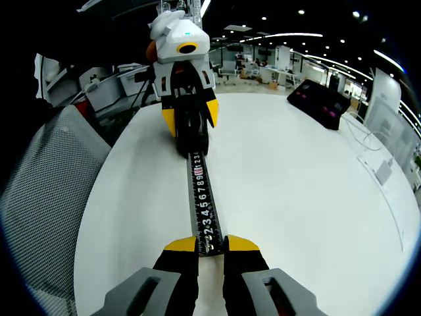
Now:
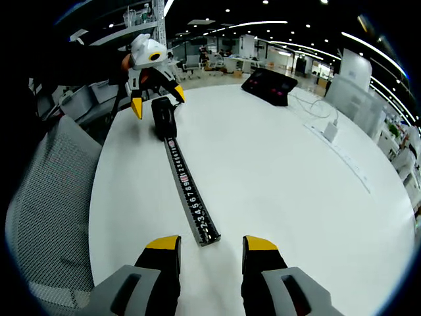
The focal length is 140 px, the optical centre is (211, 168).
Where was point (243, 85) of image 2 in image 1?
[288, 97]
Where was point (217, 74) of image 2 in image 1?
[252, 83]
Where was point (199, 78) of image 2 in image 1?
[234, 85]
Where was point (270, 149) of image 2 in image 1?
[330, 195]
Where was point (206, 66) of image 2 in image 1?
[242, 73]
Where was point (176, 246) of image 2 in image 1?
on the gripper
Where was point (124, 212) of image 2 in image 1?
[115, 261]
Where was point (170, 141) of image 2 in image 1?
[196, 163]
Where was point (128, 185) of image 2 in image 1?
[125, 221]
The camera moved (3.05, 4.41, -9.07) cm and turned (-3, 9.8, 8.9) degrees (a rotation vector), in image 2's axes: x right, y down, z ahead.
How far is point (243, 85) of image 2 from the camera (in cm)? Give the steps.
Match in image 1: (288, 97)
Lens distortion: too large to triangulate
Estimated depth ≈ 55.4 cm
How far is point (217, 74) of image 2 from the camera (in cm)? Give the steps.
Match in image 1: (252, 83)
Lens distortion: too large to triangulate
Estimated depth ≈ 357.9 cm
